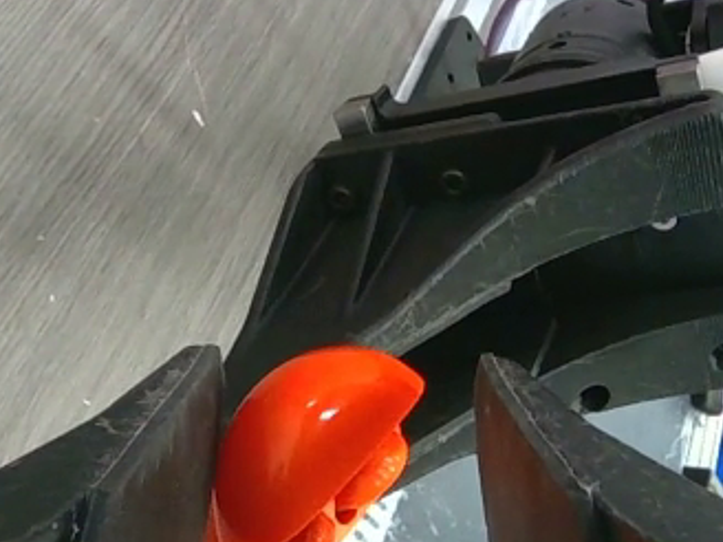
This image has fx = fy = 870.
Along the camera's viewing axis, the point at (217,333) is 39.9 cm out.
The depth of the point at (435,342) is 21.2 cm.
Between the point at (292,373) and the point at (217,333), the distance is 26.1 cm.
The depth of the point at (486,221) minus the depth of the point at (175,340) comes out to -20.4 cm.
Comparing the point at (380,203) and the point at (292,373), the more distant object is the point at (380,203).
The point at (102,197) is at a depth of 35.5 cm.
